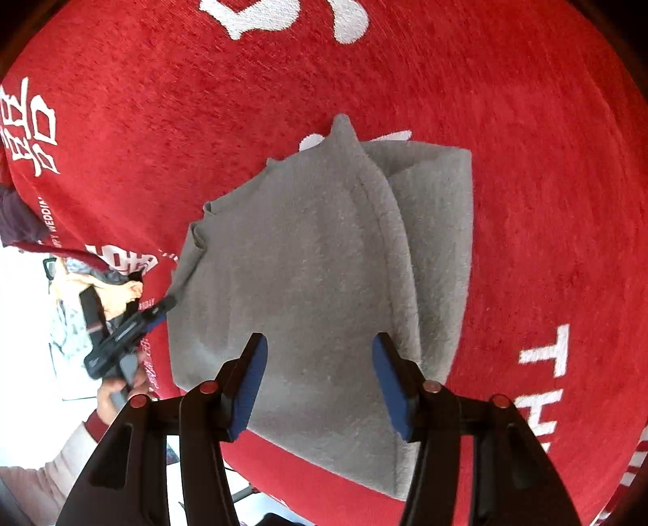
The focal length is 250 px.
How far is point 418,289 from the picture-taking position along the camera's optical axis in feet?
0.417

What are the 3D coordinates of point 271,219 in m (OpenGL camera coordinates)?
(-0.048, 0.051, -0.223)

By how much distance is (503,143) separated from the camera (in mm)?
109

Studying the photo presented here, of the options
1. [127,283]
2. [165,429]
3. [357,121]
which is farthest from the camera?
[127,283]

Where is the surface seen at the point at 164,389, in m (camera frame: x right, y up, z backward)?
(-0.479, -0.346, -0.578)

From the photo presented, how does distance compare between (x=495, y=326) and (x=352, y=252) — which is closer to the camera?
(x=495, y=326)

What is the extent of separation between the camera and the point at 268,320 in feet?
0.661

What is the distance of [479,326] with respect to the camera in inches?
4.56

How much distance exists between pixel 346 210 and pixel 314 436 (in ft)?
0.544

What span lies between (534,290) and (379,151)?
134 millimetres

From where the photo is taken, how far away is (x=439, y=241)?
4.80 inches

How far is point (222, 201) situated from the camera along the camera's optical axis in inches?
11.86

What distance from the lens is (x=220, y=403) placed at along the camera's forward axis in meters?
0.073

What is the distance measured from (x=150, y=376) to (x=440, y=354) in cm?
93.9

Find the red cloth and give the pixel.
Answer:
[547,182]

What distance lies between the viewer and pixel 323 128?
0.205 m

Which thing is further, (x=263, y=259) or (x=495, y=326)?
(x=263, y=259)

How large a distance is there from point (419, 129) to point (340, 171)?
0.225 ft
